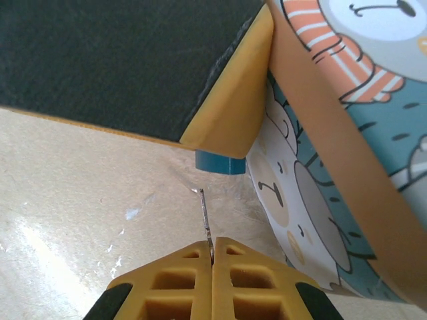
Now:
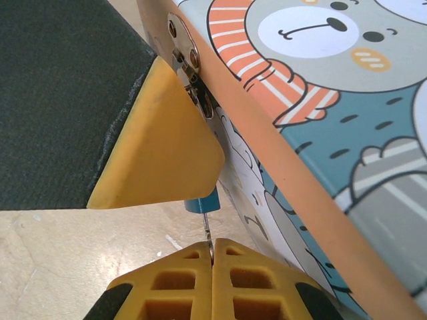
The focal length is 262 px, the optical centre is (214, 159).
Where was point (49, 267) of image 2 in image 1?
[8, 209]
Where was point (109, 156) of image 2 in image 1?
moved
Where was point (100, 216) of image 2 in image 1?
[81, 150]
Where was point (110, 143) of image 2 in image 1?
moved
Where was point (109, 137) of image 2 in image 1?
moved
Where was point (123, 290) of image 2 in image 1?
on the gripper
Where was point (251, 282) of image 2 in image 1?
on the gripper
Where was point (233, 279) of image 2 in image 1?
on the gripper
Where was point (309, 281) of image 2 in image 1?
on the gripper
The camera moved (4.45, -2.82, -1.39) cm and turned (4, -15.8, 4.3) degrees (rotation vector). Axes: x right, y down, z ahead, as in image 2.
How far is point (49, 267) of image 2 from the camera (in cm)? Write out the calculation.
Match in image 1: (8, 209)
Lens distortion: small
With the camera's turn undone = (8, 209) rotated by (-4, 15.8, -4.3) degrees = (108, 230)
Shift in x = 108 - 49 = 59 px
Pixels from centre = 108 - 214 = -106 px
Depth = (focal length * move right - pixels from centre * move ahead) / shift = (262 * 4.45 - (-106) * (-1.39)) / 59 = (1165.9 - 147.34) / 59 = 1018.56 / 59 = 17.3 cm
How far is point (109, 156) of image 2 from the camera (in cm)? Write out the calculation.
Match in image 1: it moved, so can't triangulate
Depth ~ 5.5 cm
